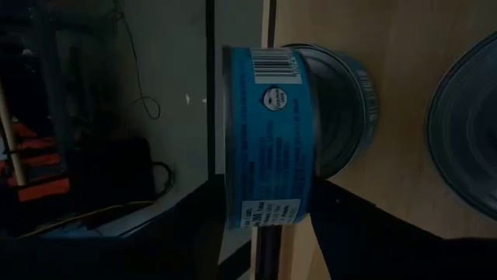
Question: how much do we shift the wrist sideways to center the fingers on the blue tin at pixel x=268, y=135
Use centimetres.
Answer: left: 0.3 centimeters

